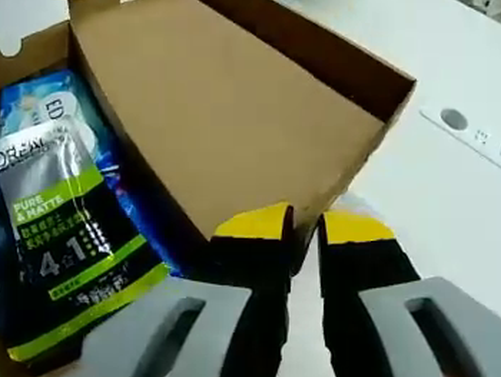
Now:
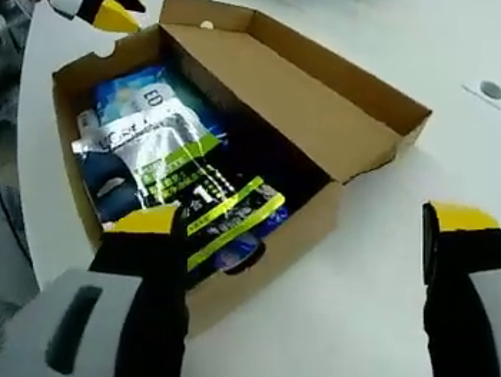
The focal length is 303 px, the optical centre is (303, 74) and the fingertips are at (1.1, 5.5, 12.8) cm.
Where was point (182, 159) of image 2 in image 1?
[59, 198]
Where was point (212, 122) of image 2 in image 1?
[107, 148]
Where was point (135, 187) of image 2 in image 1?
[8, 226]
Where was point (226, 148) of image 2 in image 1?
[116, 185]
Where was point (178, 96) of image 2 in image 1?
[81, 110]
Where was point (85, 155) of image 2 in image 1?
out of view
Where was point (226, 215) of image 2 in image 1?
[100, 281]
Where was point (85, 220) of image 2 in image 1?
out of view
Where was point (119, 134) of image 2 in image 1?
[4, 154]
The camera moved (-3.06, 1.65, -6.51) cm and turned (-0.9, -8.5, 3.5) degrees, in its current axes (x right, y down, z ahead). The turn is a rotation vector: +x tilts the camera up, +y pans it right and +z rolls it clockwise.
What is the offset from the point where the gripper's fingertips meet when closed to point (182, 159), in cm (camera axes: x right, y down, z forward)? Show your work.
In image 1: (59, 198)
Lens distortion: too large to triangulate
Depth by eye ≈ 21.8 cm
Right of the camera ≈ -9.6 cm
Down from the camera ≈ 6.7 cm
From the fingertips = (right, down, depth) − fingertips = (-9.6, 6.7, 21.8) − (1.1, 5.5, 12.8) = (-10.7, 1.2, 9.0) cm
Would closing now pinch that exact spot? no
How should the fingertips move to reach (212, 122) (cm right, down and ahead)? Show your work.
In image 1: (107, 148)
Lens distortion: too large to triangulate
Depth by eye ≈ 28.0 cm
Right of the camera ≈ -8.8 cm
Down from the camera ≈ 4.6 cm
From the fingertips = (right, down, depth) − fingertips = (-8.8, 4.6, 28.0) − (1.1, 5.5, 12.8) = (-9.9, -0.9, 15.2) cm
Would closing now pinch that exact spot? no
